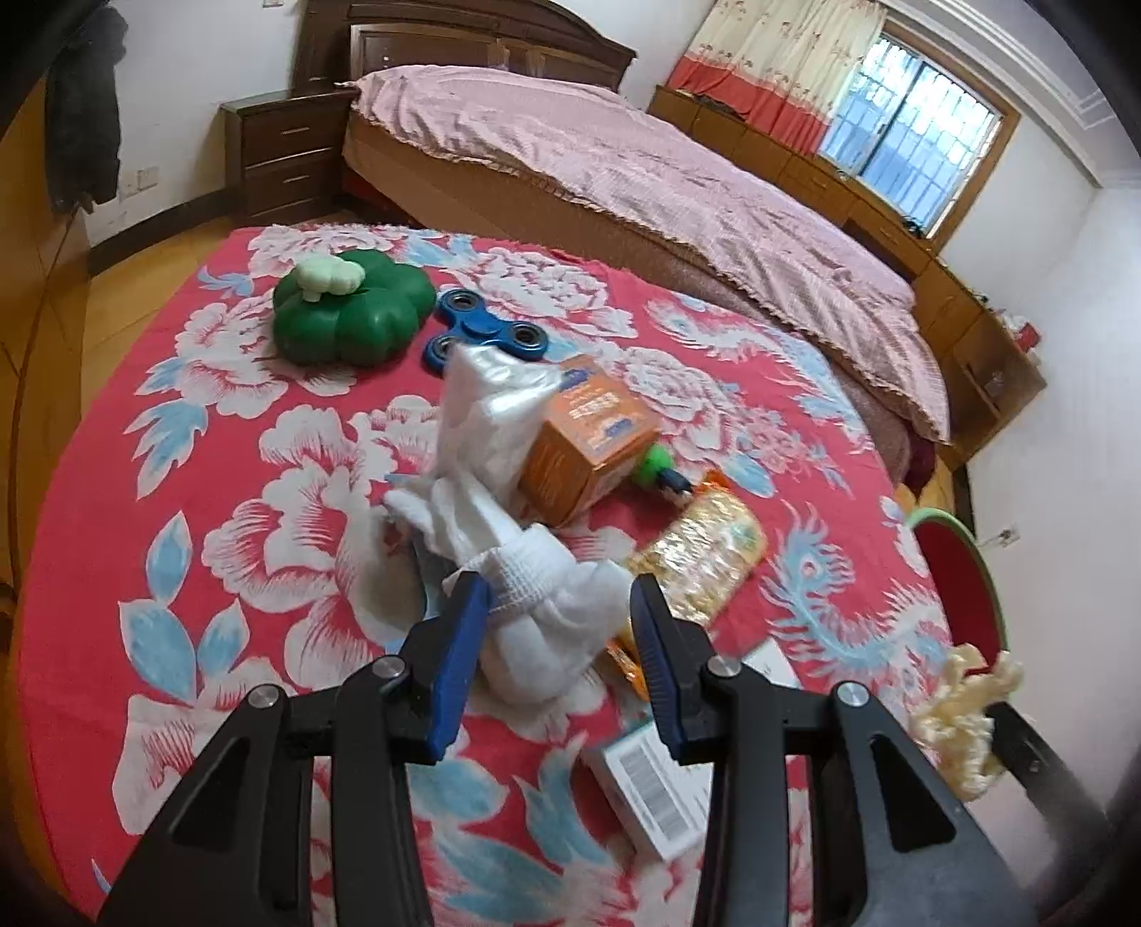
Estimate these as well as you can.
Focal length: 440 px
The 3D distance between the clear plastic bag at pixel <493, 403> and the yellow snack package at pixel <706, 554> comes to 10.5 centimeters.
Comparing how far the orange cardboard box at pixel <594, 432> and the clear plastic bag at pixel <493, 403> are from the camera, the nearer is the clear plastic bag.
